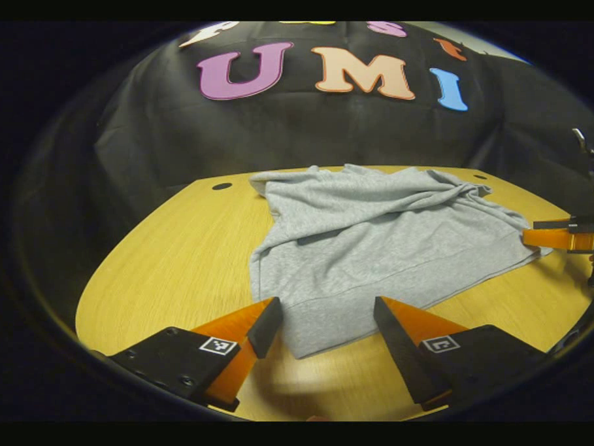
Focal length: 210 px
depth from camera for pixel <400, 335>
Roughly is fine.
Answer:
The distance from the camera to pixel <400, 335> is 8 centimetres.
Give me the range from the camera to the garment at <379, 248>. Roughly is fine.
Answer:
The estimated depth of the garment at <379, 248> from the camera is 22 centimetres.
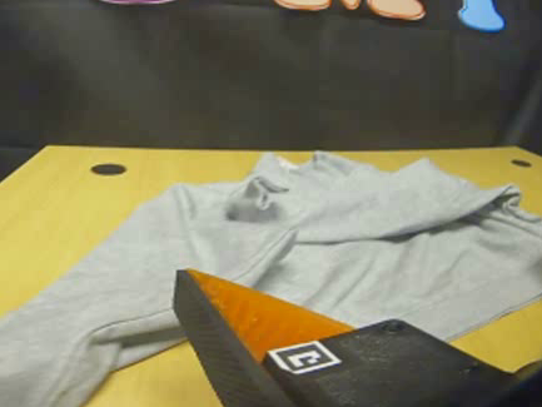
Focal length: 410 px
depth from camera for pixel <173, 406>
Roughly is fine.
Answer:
The distance from the camera to pixel <173, 406> is 21 centimetres.
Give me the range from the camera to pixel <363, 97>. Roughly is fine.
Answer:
The estimated depth of pixel <363, 97> from the camera is 83 centimetres.
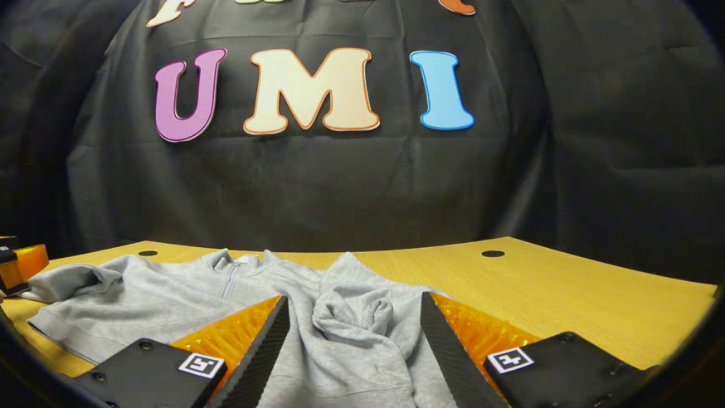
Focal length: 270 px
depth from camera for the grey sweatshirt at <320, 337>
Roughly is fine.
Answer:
The distance from the camera to the grey sweatshirt at <320, 337> is 23 centimetres.
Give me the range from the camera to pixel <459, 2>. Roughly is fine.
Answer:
The estimated depth of pixel <459, 2> from the camera is 80 centimetres.
